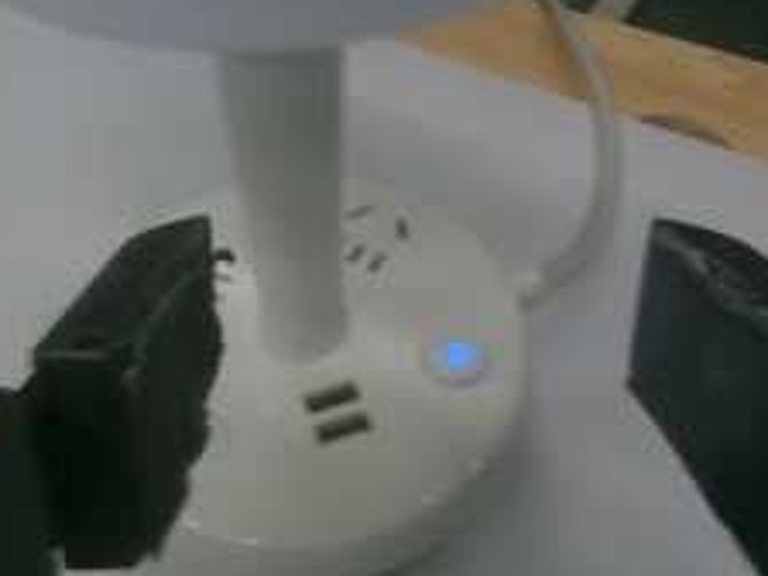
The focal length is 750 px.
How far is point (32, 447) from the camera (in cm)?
6.4
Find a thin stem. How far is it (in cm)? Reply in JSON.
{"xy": [286, 210], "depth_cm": 15.1}
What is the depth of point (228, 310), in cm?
19.7
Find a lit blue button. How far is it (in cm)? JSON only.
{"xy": [457, 354], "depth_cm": 18.6}
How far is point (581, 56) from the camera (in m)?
0.33
